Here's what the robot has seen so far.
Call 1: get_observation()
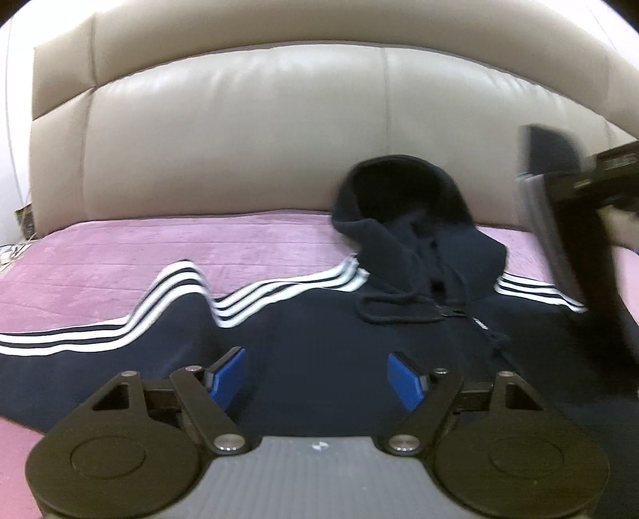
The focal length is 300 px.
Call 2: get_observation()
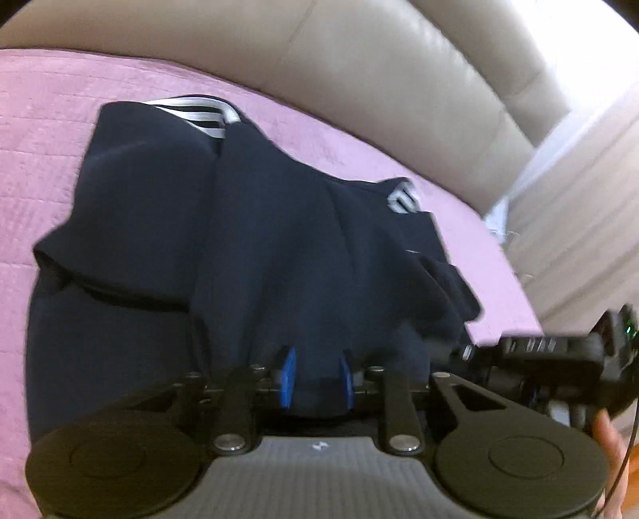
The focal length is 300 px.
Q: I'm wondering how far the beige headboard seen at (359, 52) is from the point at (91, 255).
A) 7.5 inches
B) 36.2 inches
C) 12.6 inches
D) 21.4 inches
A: D)
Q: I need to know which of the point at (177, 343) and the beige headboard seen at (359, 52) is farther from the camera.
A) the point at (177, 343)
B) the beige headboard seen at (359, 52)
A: B)
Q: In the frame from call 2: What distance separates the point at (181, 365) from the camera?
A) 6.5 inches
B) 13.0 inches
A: A)
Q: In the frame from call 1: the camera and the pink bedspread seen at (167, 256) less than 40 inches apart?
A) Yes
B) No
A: A)
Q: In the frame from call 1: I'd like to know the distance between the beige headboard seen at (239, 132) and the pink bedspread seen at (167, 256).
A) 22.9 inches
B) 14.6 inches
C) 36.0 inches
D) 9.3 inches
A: D)
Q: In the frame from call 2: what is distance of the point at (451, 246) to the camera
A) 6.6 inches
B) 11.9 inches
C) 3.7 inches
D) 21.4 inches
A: D)
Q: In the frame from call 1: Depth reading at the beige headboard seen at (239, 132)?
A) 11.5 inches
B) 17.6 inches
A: B)
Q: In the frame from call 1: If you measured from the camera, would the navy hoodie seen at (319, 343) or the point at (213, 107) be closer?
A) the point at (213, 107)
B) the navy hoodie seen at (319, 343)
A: B)
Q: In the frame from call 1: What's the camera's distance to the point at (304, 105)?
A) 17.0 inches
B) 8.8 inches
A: A)
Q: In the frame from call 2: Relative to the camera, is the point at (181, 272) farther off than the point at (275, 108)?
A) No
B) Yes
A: A)
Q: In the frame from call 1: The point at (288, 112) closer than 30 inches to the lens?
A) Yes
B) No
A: A)
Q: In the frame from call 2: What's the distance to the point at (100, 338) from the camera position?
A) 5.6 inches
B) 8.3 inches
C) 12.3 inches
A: A)
